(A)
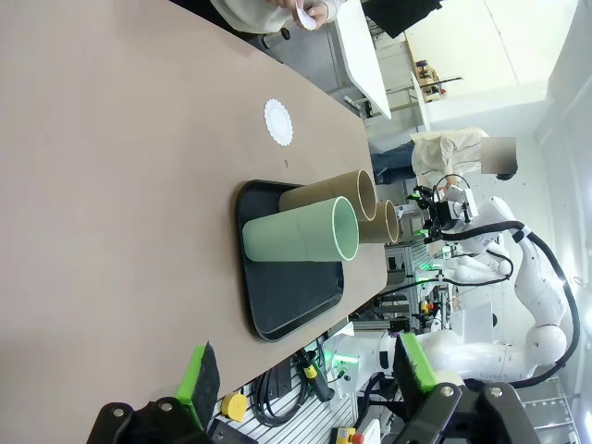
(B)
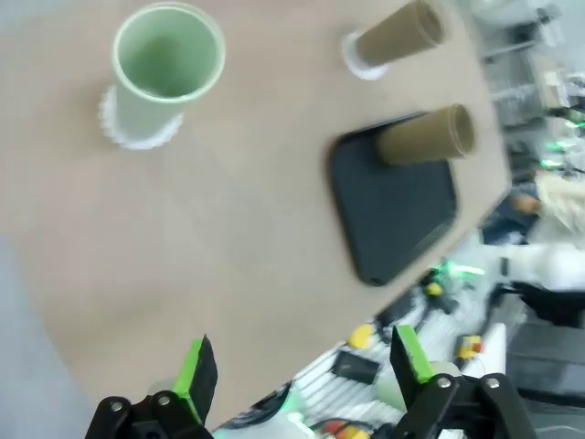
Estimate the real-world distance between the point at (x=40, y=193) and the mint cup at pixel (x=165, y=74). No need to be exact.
190 mm
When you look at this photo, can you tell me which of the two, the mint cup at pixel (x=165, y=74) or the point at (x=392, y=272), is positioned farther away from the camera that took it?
the point at (x=392, y=272)
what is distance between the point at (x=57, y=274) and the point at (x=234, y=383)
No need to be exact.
265 mm
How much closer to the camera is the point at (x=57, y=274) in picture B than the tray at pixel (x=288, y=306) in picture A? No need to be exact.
289 mm
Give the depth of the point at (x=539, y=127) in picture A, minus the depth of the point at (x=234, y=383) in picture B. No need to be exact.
3117 mm
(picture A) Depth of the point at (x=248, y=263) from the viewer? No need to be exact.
507 mm
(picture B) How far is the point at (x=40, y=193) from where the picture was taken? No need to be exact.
284 mm
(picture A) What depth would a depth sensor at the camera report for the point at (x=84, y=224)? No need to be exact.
293 mm
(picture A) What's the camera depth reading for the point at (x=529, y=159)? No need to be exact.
4113 mm
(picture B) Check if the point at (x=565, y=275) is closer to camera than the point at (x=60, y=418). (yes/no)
no
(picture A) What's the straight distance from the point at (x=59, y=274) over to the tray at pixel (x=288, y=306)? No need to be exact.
398 mm
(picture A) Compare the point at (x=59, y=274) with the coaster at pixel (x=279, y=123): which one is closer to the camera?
the point at (x=59, y=274)
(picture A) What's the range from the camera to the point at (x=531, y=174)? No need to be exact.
4118 mm
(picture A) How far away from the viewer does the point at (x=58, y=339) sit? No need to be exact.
247 mm
